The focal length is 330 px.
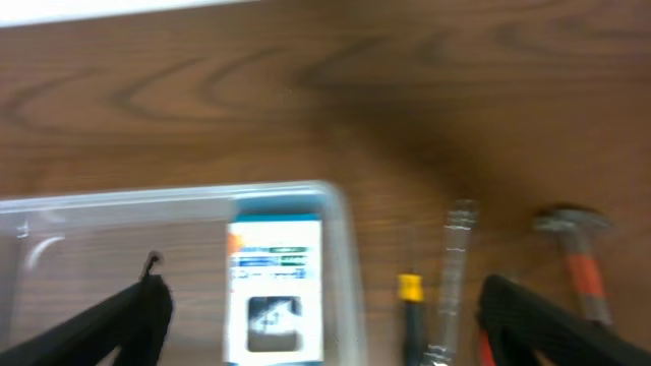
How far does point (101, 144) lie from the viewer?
0.33 m

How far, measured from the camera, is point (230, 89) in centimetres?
34.6

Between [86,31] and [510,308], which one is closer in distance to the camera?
[510,308]

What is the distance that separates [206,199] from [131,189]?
0.250 ft

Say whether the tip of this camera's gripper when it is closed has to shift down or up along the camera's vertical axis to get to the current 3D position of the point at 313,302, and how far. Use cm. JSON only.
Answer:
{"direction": "down", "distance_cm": 6.8}

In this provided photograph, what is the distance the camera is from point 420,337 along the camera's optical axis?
0.30 metres

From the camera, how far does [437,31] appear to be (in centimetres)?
36.3

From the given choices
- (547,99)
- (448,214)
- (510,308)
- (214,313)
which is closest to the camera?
(510,308)

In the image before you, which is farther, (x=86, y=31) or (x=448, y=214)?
(x=86, y=31)

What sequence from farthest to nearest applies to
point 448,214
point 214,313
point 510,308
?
point 448,214, point 214,313, point 510,308

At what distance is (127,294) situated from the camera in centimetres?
7.8

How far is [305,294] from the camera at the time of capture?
283 mm

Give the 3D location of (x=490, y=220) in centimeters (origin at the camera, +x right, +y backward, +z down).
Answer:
(16.5, -32.2, 3.8)

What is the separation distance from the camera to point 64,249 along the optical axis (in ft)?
1.02

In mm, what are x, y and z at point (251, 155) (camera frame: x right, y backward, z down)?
(-71, -333, -27)

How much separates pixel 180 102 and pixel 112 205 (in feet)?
0.41

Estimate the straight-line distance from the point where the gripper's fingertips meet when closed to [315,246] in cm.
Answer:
20.0

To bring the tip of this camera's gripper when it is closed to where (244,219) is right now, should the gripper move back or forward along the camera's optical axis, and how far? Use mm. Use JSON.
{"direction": "forward", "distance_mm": 202}

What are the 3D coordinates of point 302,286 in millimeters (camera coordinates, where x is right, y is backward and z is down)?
(-17, -284, 90)

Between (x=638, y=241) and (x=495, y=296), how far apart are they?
1.147 feet

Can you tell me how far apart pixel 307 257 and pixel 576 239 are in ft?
0.86

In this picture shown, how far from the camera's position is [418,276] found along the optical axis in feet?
1.02

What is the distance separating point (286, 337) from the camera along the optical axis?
0.28m

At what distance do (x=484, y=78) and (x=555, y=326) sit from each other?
13.49 inches

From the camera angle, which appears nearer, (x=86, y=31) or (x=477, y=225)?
(x=477, y=225)

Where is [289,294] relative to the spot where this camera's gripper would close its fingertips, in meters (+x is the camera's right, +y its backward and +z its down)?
(-0.028, -0.188, 0.062)

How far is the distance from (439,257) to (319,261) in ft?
0.38
